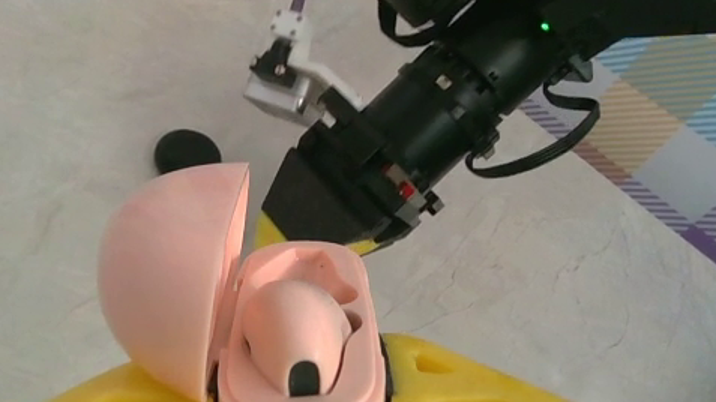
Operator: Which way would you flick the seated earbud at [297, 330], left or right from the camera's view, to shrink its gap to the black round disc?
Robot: left
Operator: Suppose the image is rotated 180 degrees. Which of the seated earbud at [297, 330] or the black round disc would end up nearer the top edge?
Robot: the seated earbud
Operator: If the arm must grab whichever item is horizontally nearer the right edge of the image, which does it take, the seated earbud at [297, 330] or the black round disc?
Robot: the seated earbud
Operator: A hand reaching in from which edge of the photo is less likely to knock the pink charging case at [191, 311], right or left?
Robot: right
